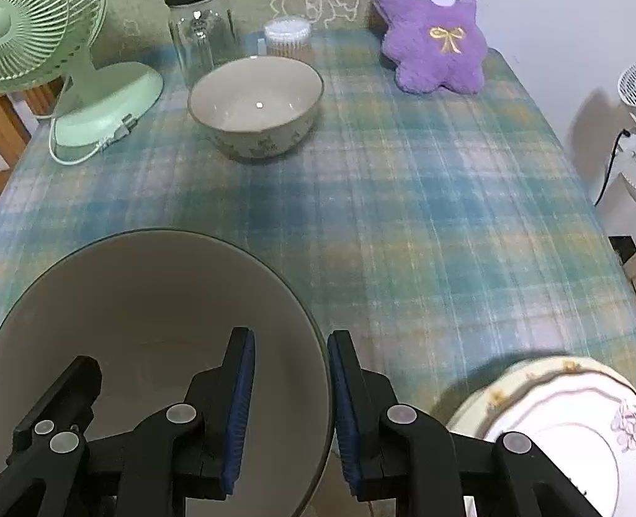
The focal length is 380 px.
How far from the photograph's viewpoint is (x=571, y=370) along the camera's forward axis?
0.213 meters

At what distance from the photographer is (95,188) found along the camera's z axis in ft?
1.186

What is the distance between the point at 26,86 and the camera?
0.981 ft

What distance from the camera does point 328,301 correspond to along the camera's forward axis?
0.294m

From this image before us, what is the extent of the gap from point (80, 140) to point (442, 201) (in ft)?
1.401

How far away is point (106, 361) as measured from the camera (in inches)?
5.45

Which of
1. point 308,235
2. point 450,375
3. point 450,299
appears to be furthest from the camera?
point 308,235

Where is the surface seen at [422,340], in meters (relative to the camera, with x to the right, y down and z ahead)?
(0.079, 0.061, 0.277)

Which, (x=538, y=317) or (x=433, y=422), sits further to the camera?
(x=538, y=317)

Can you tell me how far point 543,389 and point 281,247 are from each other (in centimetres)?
23.0

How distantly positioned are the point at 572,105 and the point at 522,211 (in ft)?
1.629

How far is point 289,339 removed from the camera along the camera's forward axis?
0.380ft

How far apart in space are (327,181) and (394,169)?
0.069m

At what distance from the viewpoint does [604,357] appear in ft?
0.845

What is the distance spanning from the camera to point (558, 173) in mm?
364

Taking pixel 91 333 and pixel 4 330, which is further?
pixel 91 333

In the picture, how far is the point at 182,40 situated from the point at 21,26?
188mm

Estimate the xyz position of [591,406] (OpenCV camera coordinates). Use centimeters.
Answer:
(19.0, 10.2, 19.9)

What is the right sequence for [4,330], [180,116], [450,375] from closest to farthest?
[4,330]
[450,375]
[180,116]

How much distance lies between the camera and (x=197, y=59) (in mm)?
384

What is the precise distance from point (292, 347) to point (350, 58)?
1.538 ft

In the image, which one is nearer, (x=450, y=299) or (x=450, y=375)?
(x=450, y=375)

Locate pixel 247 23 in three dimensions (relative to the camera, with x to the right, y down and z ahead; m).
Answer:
(-0.099, -0.347, 0.484)
